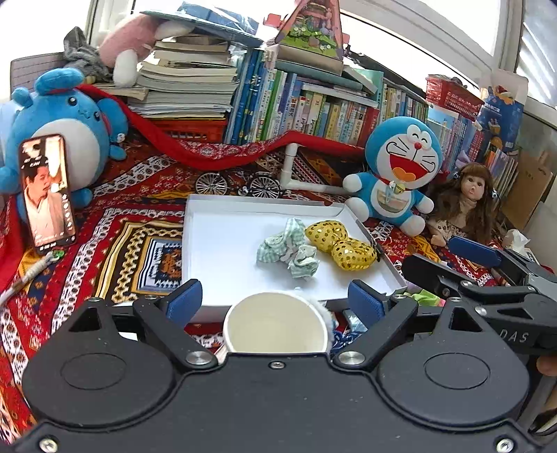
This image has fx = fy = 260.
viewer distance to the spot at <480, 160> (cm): 72.2
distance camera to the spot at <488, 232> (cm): 49.0
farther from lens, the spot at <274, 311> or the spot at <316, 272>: spot at <316, 272>
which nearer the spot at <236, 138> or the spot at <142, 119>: spot at <142, 119>
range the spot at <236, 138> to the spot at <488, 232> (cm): 65.3
